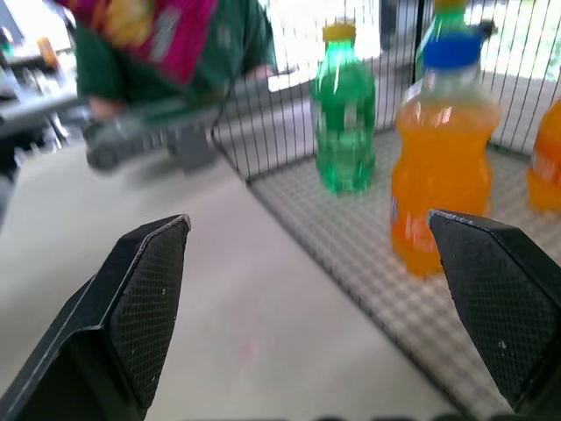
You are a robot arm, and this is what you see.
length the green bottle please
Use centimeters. approx. 16.8 cm
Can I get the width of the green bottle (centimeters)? approx. 6.4 cm
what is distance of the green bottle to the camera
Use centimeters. approx. 33.8 cm
